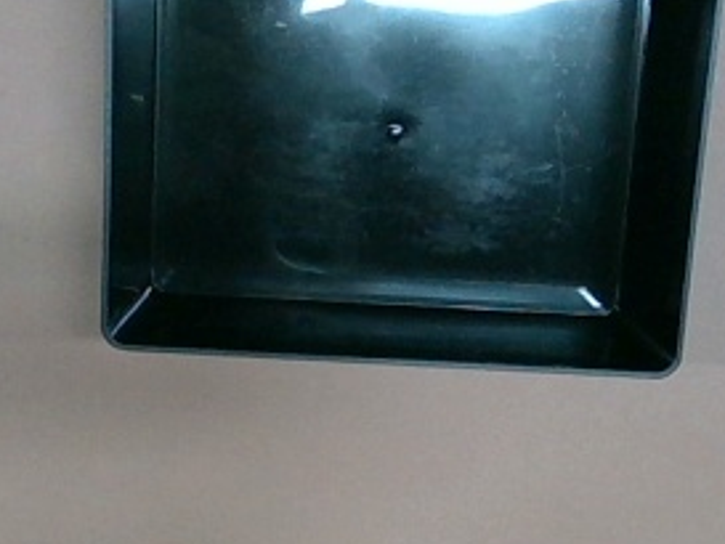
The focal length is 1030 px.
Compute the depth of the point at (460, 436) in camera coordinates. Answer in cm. Around 68.7 cm.
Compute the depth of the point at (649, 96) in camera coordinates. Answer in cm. Around 62.6 cm.
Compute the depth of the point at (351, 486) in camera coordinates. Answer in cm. Around 69.3 cm.
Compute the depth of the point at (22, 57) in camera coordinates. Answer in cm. Around 63.2 cm.
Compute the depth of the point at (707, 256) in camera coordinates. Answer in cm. Around 66.3 cm.
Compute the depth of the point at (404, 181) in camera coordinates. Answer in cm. Around 64.9 cm.
